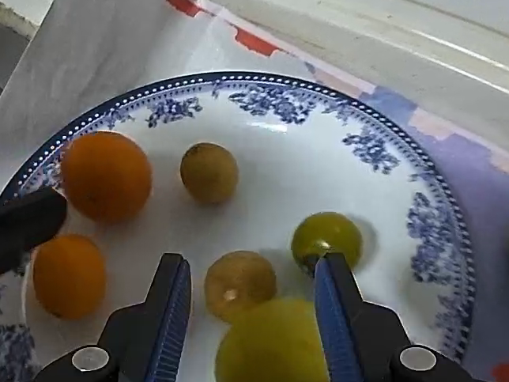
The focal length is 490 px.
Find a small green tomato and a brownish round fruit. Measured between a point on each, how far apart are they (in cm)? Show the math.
Small green tomato: at (326, 239), depth: about 17.9 cm
Brownish round fruit: at (208, 174), depth: about 21.0 cm
Offset across the image: about 5.2 cm
Depth offset = 21.0 - 17.9 = 3.1 cm
Distance = sqrt(offset across the image^2 + depth offset^2) = sqrt(5.2^2 + 3.1^2) = 6.1 cm
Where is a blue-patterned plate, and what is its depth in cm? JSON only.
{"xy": [435, 225], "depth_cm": 19.2}
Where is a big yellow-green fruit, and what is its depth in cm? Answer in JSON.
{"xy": [273, 372], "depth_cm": 12.7}
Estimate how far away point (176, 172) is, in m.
0.234
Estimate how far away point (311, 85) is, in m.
0.254
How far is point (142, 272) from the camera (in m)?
0.199
